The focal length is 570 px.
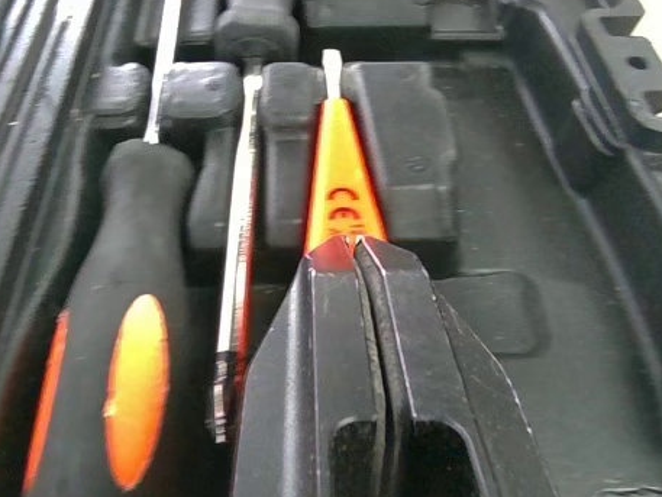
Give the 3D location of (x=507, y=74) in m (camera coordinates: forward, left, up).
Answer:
(0.161, -0.050, 0.049)

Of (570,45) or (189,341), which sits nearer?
(189,341)

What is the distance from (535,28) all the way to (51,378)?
14.3 cm

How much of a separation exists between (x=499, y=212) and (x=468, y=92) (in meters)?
0.042

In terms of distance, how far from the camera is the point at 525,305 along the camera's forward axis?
122mm

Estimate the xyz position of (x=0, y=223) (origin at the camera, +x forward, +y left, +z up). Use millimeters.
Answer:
(103, 61, 5)

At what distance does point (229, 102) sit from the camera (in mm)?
130

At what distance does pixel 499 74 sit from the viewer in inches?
6.35

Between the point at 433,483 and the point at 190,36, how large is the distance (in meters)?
0.130

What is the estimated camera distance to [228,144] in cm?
12.6

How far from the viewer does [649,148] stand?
0.124 metres

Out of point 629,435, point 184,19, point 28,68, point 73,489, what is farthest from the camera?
point 184,19

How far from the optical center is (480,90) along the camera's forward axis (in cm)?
15.8

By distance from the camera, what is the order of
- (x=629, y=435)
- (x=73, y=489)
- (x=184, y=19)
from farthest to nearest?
(x=184, y=19) → (x=629, y=435) → (x=73, y=489)

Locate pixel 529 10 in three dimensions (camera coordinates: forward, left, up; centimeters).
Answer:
(15.4, -5.4, 6.5)

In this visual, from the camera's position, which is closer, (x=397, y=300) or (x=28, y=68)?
(x=397, y=300)

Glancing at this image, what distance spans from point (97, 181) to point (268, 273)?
0.042 m

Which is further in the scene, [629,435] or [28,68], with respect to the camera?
[28,68]

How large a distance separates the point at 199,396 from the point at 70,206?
1.92 inches

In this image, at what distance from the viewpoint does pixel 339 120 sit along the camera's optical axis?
12.7 centimetres

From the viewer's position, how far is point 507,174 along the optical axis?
14.1 centimetres

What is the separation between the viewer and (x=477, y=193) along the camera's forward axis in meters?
0.138

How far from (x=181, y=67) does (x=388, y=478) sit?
0.107 m
